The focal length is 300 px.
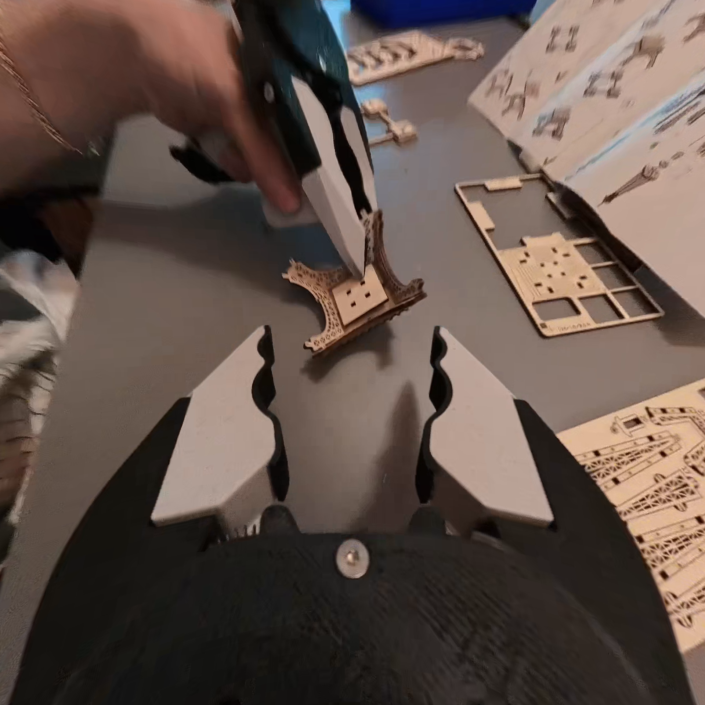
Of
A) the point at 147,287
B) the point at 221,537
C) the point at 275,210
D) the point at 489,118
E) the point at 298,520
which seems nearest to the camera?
the point at 221,537

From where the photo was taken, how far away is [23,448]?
0.17 metres

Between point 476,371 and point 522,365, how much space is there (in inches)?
4.24

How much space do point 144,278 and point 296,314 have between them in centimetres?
11.8

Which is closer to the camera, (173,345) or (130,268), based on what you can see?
(173,345)

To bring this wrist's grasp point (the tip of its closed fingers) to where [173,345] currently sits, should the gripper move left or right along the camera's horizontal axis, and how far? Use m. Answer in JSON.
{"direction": "left", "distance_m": 0.114}

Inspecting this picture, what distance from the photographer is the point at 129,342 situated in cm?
19.0

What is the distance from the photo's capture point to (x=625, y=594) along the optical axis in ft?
0.16

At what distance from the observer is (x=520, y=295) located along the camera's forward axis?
20.9cm

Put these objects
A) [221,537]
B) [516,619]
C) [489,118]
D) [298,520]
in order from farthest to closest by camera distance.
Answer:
[489,118] → [298,520] → [221,537] → [516,619]

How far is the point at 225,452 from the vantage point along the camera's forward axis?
7.2cm

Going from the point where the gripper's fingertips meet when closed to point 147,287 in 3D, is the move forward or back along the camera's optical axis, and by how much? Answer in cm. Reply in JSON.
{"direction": "forward", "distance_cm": 5.9}

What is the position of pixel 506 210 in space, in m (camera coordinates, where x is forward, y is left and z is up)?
(0.257, -0.134, 0.124)

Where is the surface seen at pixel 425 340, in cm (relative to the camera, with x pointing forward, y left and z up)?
(19.4, -4.8, 0.8)

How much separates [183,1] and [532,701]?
0.27 m

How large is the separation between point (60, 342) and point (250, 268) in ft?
0.45

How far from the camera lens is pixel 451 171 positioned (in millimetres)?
284

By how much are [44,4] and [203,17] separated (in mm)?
83

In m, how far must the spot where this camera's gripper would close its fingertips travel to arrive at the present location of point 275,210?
0.10

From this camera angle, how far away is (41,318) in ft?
0.69

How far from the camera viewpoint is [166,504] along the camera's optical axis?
0.06m

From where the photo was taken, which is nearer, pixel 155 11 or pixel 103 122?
pixel 155 11

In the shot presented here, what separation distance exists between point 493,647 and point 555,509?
0.103ft

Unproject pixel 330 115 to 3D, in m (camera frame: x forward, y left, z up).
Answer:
(0.185, 0.014, 0.149)

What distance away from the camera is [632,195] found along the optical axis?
8.52 inches

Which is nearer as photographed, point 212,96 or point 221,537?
point 221,537

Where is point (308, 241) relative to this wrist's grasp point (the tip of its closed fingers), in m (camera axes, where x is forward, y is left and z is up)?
(0.084, 0.035, 0.075)
